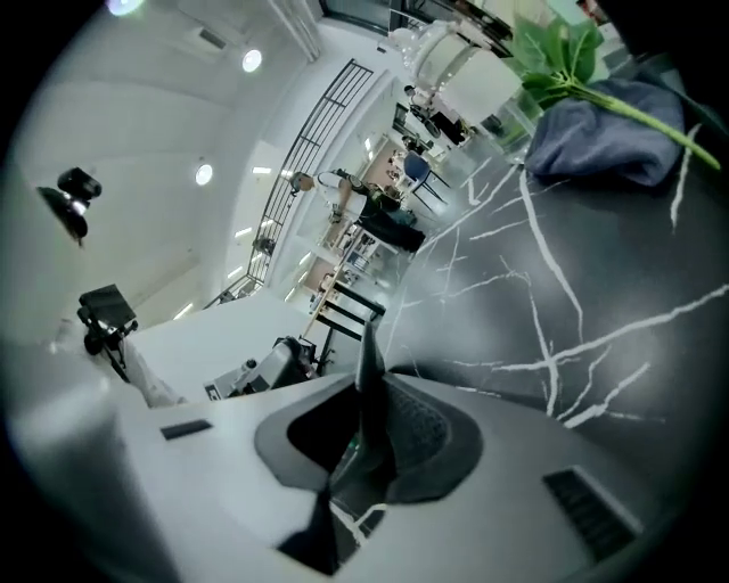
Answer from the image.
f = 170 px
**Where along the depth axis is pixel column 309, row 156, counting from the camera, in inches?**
The depth is 139.8 inches.

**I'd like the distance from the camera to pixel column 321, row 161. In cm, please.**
Roughly 355.0 centimetres from the viewpoint.

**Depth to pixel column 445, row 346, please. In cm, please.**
That's 13.1 centimetres.

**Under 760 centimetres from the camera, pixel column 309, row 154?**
yep

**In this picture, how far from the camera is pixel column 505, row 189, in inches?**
Close to 6.0 inches.

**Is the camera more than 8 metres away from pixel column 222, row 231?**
nope

